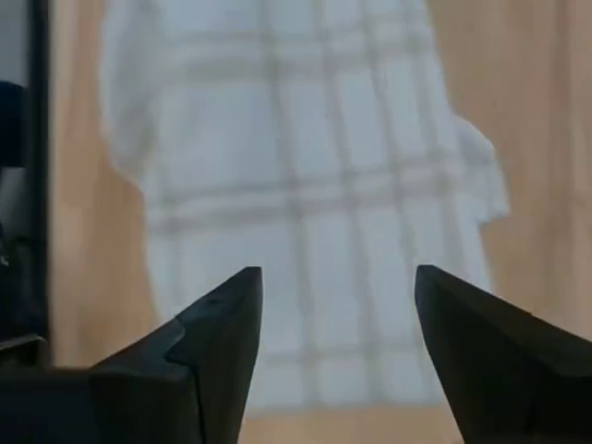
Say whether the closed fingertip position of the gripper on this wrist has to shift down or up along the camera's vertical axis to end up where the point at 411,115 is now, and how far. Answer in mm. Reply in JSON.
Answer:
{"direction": "up", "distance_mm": 79}

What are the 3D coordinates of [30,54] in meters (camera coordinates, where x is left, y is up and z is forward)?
(0.172, 0.108, 0.260)

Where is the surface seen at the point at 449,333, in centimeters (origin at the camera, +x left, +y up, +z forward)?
(-3.3, -2.4, 8.6)

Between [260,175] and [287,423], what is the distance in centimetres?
14.6

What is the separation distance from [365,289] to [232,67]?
15.3cm

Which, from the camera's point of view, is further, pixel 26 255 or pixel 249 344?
pixel 26 255

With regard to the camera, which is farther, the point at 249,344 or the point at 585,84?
the point at 585,84

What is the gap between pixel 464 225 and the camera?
22.1 cm

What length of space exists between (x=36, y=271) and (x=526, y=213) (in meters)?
0.296

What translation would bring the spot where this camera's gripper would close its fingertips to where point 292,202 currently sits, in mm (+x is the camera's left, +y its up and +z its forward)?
(14, 29, 125)

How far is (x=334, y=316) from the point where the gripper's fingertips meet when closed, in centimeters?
12.7

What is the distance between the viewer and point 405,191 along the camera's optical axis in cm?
22.6

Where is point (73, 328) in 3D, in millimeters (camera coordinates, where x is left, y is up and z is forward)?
(140, -67, 252)

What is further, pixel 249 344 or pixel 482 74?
pixel 482 74

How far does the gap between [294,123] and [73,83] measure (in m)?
0.145

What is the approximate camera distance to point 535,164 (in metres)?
0.217

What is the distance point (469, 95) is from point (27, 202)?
0.912ft

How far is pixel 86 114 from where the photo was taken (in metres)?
0.254

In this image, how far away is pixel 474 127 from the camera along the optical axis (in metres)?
0.221

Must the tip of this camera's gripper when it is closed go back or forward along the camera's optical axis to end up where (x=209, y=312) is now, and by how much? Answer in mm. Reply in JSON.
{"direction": "back", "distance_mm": 33}

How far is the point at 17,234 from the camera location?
10.14 inches

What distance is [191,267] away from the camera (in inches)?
9.53

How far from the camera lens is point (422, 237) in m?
0.224

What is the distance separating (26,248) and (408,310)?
9.43 inches

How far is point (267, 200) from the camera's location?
0.236 m
